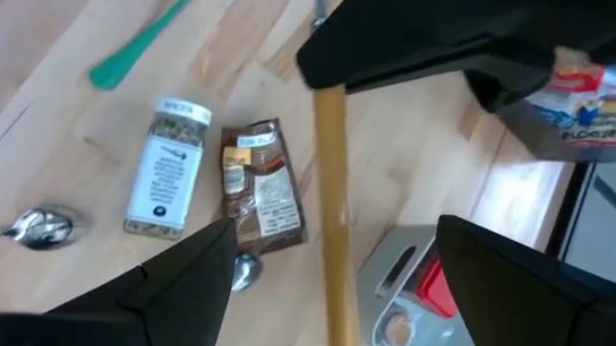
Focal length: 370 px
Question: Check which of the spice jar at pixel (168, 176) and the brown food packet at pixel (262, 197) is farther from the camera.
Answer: brown food packet

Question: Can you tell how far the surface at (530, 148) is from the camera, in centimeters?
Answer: 47.9

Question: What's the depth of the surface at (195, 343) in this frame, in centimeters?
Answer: 7.7

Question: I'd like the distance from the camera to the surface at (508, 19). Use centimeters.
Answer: 8.8

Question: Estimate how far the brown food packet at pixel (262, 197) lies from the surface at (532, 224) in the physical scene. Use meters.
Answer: 0.372

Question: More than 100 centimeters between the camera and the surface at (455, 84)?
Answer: No.

